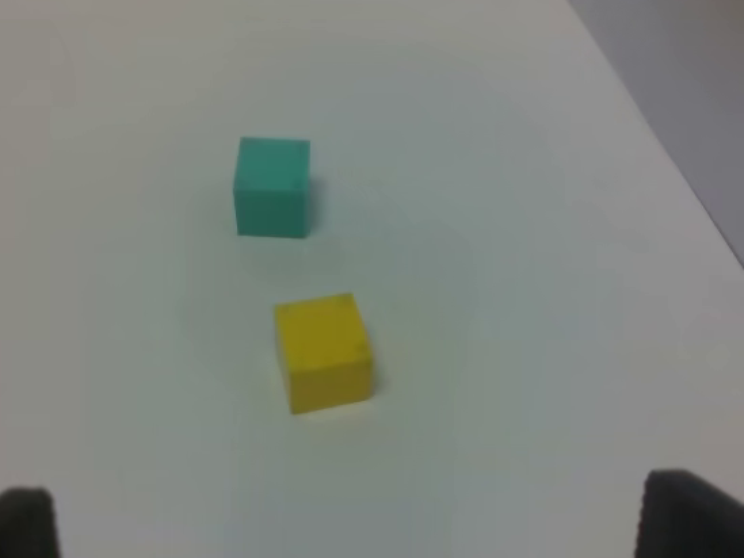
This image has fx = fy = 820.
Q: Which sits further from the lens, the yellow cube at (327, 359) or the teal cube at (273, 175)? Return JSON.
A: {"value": "teal cube"}
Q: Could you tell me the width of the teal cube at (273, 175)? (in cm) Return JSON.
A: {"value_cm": 4.2}
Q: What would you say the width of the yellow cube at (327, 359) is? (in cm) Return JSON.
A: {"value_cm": 4.4}
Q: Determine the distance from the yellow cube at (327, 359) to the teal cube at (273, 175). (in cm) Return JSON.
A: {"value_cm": 13.5}
